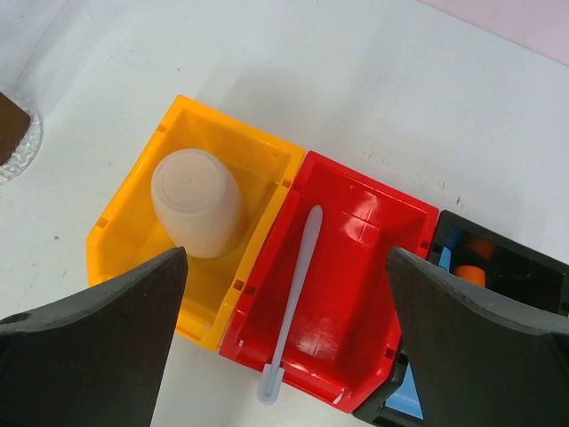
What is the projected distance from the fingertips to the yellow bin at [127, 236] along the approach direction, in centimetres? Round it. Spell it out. Nine centimetres.
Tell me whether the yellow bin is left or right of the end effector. Left.
